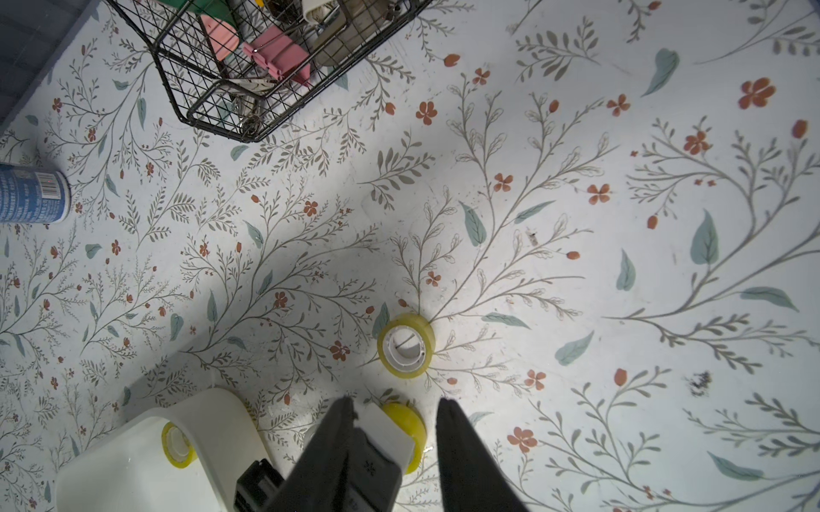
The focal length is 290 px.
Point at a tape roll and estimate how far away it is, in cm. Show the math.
Location: (405, 345)
Edges: (386, 367), (429, 324)
Apparent size = √((429 - 386)² + (367 - 324)²) = 61 px
True size ≈ 4.9 cm
Depth = focal length · true size / apparent size = 290 · 4.9 / 61 = 23.3 cm
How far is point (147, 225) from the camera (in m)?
0.34
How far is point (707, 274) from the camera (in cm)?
18.3
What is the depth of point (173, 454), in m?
0.32
